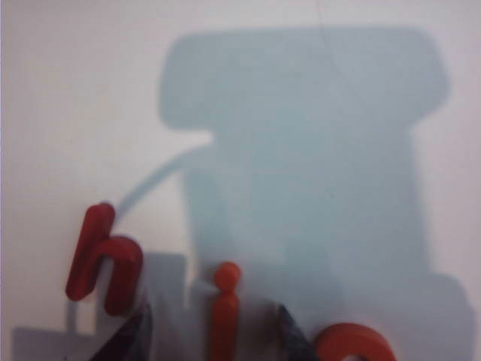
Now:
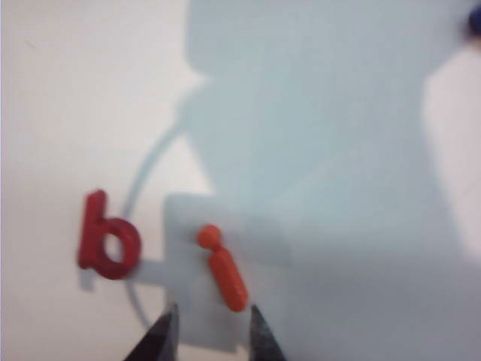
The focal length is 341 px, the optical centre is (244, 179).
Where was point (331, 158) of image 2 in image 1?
out of view
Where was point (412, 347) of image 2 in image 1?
out of view
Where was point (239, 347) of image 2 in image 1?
out of view
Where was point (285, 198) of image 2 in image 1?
out of view
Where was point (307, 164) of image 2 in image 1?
out of view
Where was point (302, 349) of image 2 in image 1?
out of view
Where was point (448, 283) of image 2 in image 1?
out of view
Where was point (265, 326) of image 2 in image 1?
on the gripper
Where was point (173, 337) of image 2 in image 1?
on the gripper
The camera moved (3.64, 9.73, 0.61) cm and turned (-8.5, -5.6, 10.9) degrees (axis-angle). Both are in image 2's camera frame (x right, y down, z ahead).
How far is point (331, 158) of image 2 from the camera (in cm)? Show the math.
Match in image 1: out of view, so can't triangulate
Depth by eye ≈ 10.8 cm
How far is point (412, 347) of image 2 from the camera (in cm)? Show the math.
Match in image 1: out of view, so can't triangulate
Depth by eye ≈ 11.8 cm
